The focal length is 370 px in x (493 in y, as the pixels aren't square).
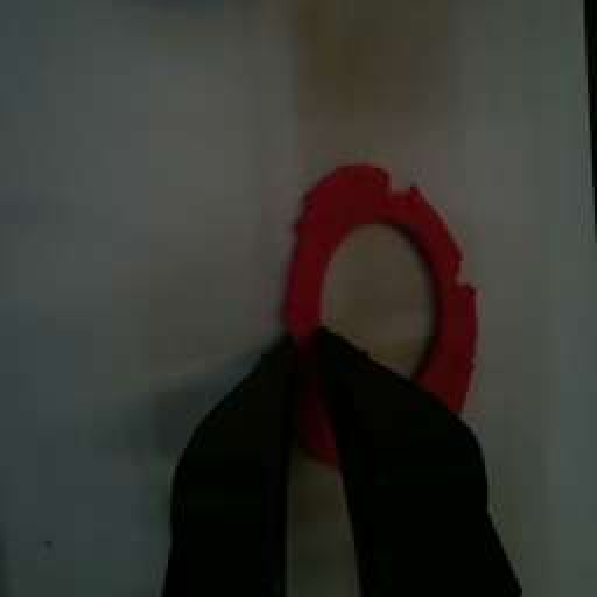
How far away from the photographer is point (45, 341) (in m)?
0.128

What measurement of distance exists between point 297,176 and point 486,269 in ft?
0.284

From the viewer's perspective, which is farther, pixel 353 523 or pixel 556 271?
pixel 556 271

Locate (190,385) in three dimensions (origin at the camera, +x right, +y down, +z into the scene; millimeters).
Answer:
(-41, 23, 136)

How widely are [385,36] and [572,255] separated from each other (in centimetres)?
11.3

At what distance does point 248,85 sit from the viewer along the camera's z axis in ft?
0.437

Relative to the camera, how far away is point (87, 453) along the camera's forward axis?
0.132 m

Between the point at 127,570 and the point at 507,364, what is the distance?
170 mm

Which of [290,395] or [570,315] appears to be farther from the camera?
[570,315]

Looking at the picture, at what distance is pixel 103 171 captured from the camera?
12.7 cm

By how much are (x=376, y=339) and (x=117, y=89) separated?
11.7 cm

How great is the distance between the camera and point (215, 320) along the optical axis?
137 millimetres

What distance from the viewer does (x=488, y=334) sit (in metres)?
0.158

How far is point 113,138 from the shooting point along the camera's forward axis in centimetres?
12.6

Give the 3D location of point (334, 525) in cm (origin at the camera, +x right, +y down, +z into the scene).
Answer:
(1.4, 6.8, 14.9)

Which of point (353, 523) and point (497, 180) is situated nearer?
point (353, 523)

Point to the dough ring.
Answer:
[444, 329]

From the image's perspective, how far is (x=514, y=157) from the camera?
6.16 inches
